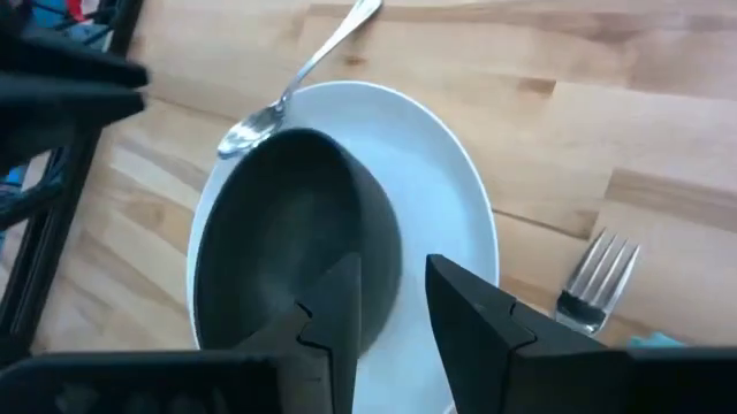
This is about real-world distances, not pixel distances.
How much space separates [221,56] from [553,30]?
0.315 meters

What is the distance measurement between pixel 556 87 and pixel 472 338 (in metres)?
0.202

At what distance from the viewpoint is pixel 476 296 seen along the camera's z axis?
0.258ft

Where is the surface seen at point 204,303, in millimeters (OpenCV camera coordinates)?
(-110, 65, 252)

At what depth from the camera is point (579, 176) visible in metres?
0.212

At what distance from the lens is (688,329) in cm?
18.0

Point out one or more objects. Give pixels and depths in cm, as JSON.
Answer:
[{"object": "fork", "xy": [593, 277], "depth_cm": 20.1}]

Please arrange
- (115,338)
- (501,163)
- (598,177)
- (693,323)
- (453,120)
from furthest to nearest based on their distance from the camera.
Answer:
(115,338), (453,120), (501,163), (598,177), (693,323)

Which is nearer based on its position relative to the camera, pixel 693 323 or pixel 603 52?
pixel 693 323

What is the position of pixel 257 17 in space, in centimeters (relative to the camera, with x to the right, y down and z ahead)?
(-10.9, -18.9, 37.1)

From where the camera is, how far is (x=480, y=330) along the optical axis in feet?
0.238

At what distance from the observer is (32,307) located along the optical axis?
494mm

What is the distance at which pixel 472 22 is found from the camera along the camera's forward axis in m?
0.258

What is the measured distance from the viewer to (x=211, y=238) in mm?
261

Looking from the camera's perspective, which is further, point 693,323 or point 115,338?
point 115,338

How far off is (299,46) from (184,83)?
0.164 m

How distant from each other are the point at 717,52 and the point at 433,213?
17.0cm

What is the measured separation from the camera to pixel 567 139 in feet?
0.716
